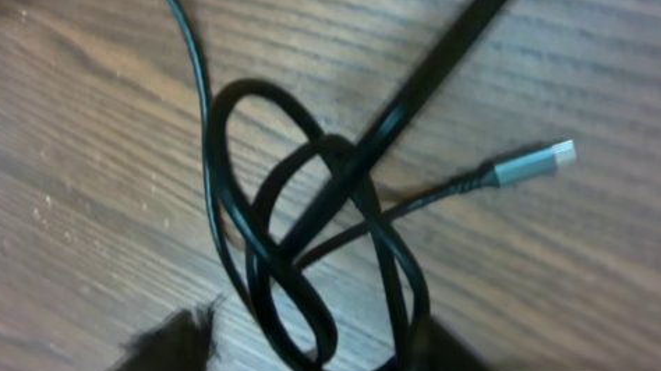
Need depth of pixel [92, 293] from the camera.
A. 14.6 cm
B. 22.2 cm
C. 9.6 cm
D. 33.8 cm

B

Find the distance between pixel [569, 352] and the camera.
A. 9.0 cm
B. 18.3 cm

B

Quick check: how far is pixel [392, 50] from pixel [175, 191]?
A. 21.7 cm
B. 11.2 cm

B

how far apart pixel [307, 66] and pixel [209, 201]
A. 4.4 cm
B. 12.0 cm
C. 2.7 cm
D. 7.3 cm

D

Tell me the distance between the camera and pixel [175, 191].
A. 20.2 cm
B. 35.1 cm
C. 11.6 cm

A

